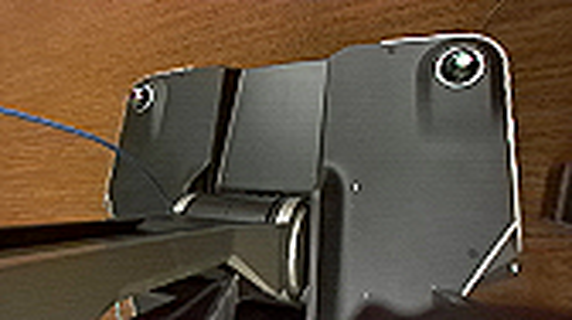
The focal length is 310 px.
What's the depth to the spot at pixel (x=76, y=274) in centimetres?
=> ~15.2 centimeters
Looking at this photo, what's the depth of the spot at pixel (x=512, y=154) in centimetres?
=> ~36.3 centimeters
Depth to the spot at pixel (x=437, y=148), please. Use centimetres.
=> ~40.1 centimeters
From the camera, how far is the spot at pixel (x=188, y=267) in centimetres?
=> ~22.0 centimeters
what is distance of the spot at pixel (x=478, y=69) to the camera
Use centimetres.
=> ~39.5 centimeters
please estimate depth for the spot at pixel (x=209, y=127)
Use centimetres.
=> ~53.0 centimeters
